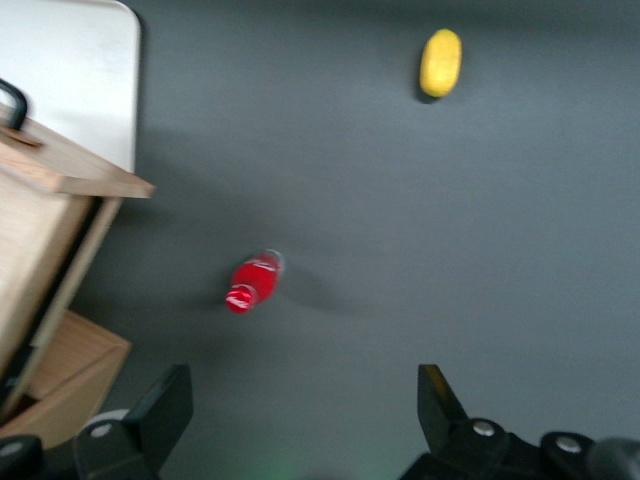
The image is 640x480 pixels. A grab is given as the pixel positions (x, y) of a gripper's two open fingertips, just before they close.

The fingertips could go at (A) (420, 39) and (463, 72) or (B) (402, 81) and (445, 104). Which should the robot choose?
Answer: A

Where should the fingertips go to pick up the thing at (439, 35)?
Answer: [[413, 63], [460, 66]]

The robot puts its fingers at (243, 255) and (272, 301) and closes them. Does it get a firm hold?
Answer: No

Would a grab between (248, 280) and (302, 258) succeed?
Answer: No

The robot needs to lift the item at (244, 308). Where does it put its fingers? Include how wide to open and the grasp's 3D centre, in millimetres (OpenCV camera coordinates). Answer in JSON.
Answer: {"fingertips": [[236, 267], [265, 312]], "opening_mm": 64, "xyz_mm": [-87, 58, 453]}

